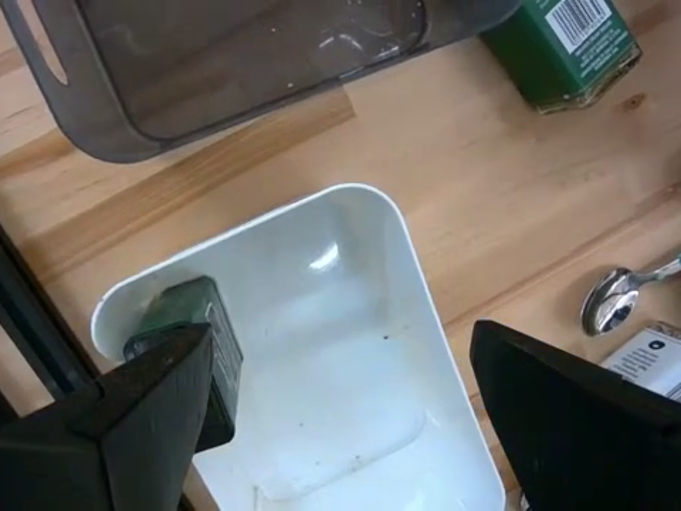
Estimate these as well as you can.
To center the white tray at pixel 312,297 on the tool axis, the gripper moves 0.4 centimetres to the left and 6.0 centimetres down.
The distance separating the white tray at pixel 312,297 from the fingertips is 16.8 centimetres.
